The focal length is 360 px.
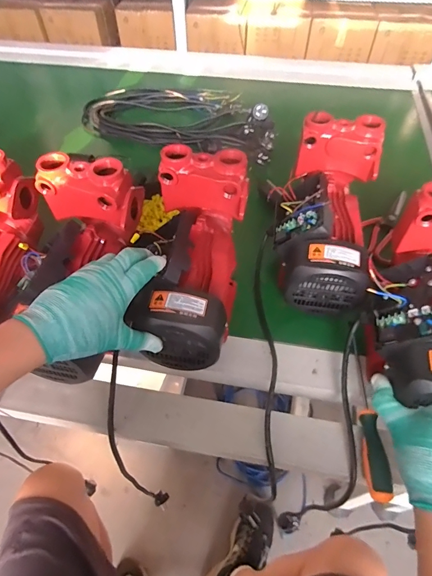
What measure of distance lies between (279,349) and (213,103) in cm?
70.5

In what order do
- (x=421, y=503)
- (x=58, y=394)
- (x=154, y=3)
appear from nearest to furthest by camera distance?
(x=421, y=503) < (x=58, y=394) < (x=154, y=3)

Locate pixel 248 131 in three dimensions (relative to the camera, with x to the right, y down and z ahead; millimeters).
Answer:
(74, -361, 833)

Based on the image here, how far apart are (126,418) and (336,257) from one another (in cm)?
35.1

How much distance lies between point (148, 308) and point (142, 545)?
2.934 ft

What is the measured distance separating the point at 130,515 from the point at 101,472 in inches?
6.16

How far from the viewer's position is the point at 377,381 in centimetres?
41.9

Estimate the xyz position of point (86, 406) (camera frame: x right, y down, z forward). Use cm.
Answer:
(-17.8, 16.4, 48.6)

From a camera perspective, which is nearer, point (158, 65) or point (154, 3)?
point (158, 65)

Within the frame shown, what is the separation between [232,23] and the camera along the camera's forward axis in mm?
2324

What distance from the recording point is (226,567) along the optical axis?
85.4 centimetres

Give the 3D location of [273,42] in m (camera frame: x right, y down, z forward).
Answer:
(0.377, -1.615, 2.392)

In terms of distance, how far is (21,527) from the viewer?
535 millimetres

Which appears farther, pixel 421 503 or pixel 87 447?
pixel 87 447

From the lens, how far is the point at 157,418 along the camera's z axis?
466 mm

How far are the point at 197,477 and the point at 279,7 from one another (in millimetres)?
2657

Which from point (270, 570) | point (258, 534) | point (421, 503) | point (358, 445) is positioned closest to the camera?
point (421, 503)

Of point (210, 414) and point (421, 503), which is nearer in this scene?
point (421, 503)

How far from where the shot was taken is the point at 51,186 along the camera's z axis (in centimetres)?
46.1

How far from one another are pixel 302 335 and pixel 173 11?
251.3cm

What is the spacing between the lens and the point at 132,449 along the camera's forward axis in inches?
43.75

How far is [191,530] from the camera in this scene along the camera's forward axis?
1.00 metres

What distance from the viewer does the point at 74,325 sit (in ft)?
1.19
